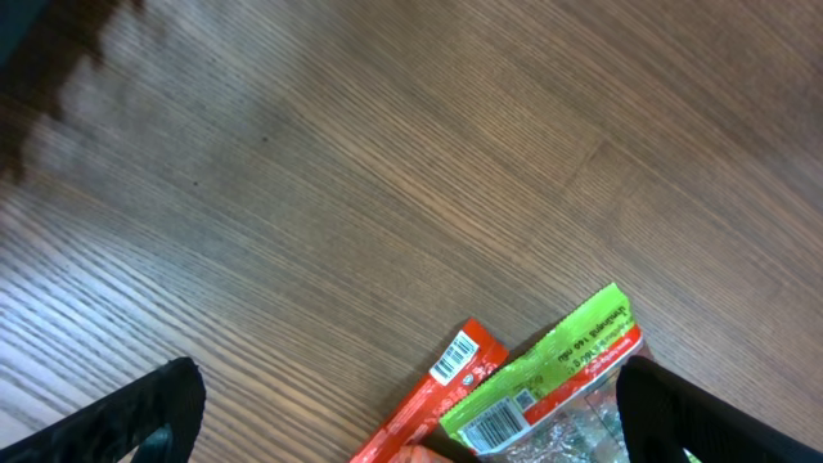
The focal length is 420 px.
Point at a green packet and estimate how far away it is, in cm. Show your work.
Location: (593, 340)
Endpoints: (527, 352), (566, 402)
Apparent size = √((566 - 527)² + (402 - 352)²) = 63 px
Actual size ≈ 4.1 cm
Depth = focal length · actual size / apparent size = 420 · 4.1 / 63 = 27.3 cm
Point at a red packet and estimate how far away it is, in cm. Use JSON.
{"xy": [472, 358], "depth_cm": 26.3}
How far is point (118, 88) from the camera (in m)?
0.223
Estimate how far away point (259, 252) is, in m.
0.243
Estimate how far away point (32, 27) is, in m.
0.215
